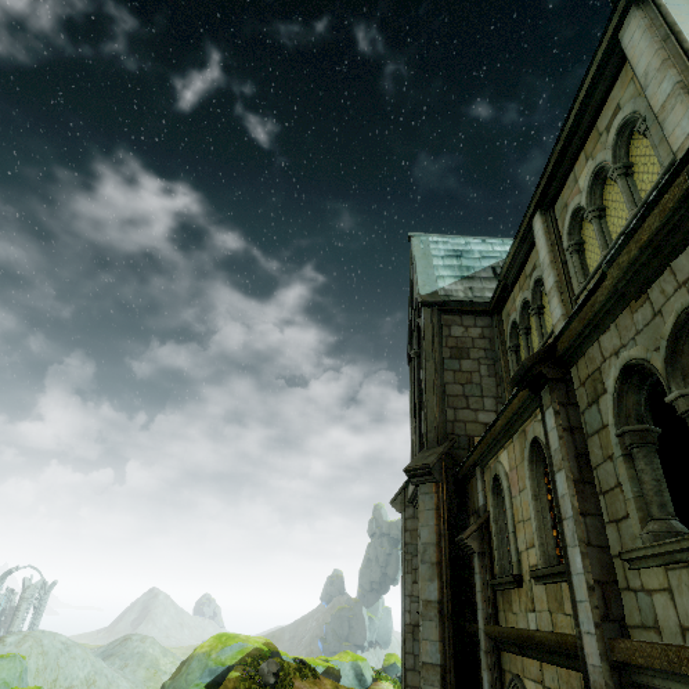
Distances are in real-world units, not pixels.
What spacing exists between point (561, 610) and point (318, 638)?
3198 inches

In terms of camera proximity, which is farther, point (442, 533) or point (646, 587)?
point (442, 533)

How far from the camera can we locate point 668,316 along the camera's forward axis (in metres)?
4.16

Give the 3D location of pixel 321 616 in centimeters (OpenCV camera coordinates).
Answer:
(-393, 4770, 7709)

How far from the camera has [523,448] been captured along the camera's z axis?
7816 millimetres

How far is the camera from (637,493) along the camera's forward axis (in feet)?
15.0

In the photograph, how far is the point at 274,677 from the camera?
2341cm

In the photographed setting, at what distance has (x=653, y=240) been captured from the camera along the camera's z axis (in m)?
4.18

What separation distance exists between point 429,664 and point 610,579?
6780 millimetres

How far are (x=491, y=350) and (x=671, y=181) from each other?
10.5m

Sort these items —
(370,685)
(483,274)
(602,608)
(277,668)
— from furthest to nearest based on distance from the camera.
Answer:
(370,685) > (277,668) > (483,274) > (602,608)

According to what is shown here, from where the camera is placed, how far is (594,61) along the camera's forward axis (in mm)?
8121

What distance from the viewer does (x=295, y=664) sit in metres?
26.9

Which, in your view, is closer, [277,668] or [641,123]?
[641,123]

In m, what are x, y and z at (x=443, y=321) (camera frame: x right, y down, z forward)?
(3.30, -0.74, 14.69)

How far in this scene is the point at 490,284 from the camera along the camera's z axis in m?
16.1

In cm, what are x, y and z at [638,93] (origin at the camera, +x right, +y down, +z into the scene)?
(484, -412, 730)

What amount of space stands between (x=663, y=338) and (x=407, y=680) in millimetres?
12830

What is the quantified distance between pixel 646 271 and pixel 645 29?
4917mm

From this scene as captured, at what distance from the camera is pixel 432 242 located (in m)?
18.6

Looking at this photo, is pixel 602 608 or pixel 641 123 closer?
pixel 602 608

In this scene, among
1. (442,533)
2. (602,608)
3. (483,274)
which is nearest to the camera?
(602,608)

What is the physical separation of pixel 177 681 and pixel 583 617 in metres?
27.7
